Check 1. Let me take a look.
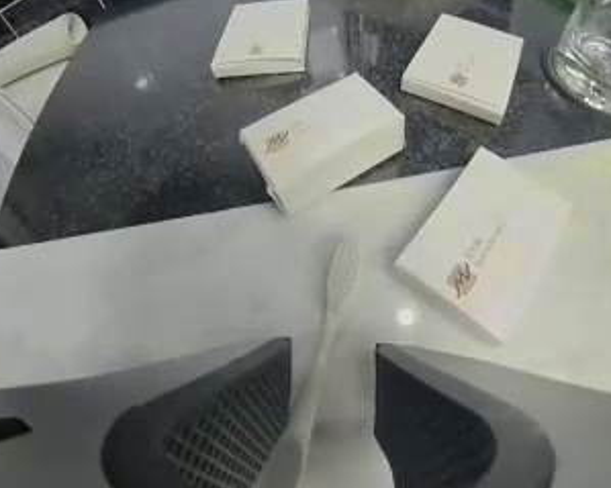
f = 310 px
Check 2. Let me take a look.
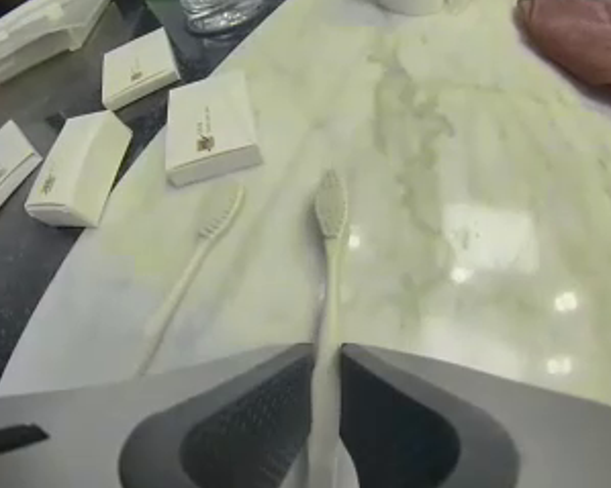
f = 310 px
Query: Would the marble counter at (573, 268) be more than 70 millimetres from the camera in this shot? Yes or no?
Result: yes
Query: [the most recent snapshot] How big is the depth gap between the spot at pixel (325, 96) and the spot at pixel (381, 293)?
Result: Approximately 49 millimetres.
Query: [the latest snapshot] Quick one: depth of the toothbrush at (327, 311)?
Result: The toothbrush at (327, 311) sits about 128 millimetres away.
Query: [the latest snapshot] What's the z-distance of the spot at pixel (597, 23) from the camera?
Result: Somewhere near 144 millimetres.
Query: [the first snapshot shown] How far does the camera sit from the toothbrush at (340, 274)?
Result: The toothbrush at (340, 274) sits about 132 millimetres away.
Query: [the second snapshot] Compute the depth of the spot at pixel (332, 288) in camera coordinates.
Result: Depth: 132 millimetres.
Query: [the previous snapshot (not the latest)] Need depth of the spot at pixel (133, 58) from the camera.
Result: The camera is 221 millimetres from the spot at pixel (133, 58).
